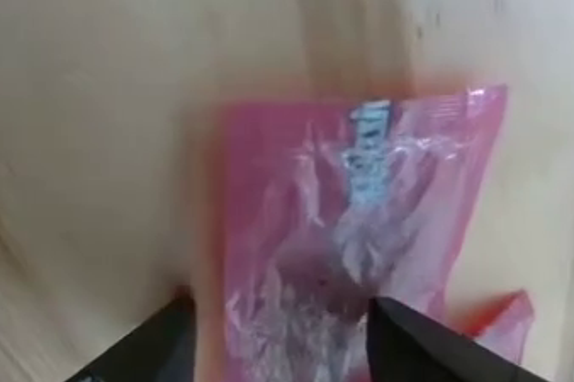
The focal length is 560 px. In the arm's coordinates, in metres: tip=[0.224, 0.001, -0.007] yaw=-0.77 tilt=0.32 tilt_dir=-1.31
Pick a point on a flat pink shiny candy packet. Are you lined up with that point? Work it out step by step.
Flat pink shiny candy packet: pixel (355, 255)
Going straight down, the gripper lands at: (293, 323)
Offset right in the image ≈ 0.014 m
Offset up in the image ≈ 0.013 m
Image right, in the arm's axes = (cos(yaw), sin(yaw)) = (cos(-0.77), sin(-0.77)) = (0.718, -0.696)
Image up, in the arm's axes = (-sin(yaw), cos(yaw)) = (0.696, 0.718)
Move = offset right × image right + offset up × image up = 0.014 × (0.718, -0.696) + 0.013 × (0.696, 0.718) = (0.019, 0.000) m
Goal = tip + move = (0.224, 0.001) + (0.019, 0.000) = (0.243, 0.001) m
Length of the move = √(0.019² + 0.000²) = 0.019 m
Lined up (within 0.02 m)? 0.019 < 0.02, so yes
